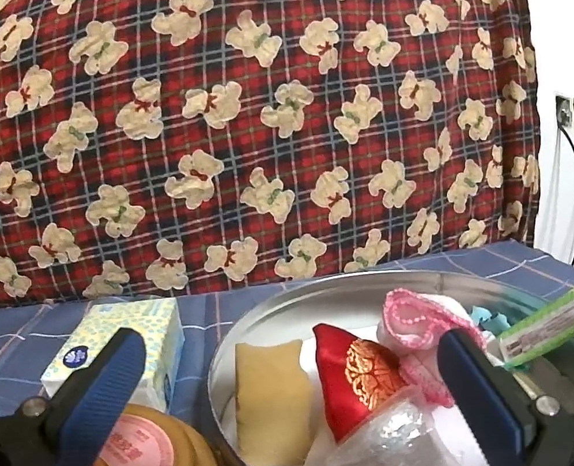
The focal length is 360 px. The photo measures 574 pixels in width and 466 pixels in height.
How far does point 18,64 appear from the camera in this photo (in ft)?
1.02

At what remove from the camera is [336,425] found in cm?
15.7

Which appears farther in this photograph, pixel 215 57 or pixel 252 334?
pixel 215 57

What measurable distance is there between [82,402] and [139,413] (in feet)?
0.40

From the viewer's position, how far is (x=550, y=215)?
2.035 ft

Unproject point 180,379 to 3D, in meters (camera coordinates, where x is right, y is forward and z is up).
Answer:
(-0.094, 0.283, -0.130)

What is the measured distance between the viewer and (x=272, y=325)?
0.928 feet

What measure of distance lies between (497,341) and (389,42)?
44.1 cm

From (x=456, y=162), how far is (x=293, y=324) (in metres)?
0.41

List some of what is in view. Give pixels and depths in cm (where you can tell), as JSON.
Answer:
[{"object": "red embroidered pouch", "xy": [358, 378], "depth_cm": 17.3}, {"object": "round metal tin", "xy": [415, 286]}]

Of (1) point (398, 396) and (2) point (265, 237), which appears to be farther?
(2) point (265, 237)

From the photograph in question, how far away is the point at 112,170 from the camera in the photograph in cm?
39.2

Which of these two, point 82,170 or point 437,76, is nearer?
point 82,170

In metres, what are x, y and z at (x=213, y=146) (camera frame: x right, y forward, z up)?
(-0.091, 0.423, 0.107)

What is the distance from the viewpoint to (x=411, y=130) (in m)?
0.49

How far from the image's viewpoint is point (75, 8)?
318 mm

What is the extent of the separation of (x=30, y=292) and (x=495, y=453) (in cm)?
54.1

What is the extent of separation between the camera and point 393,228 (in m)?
0.52
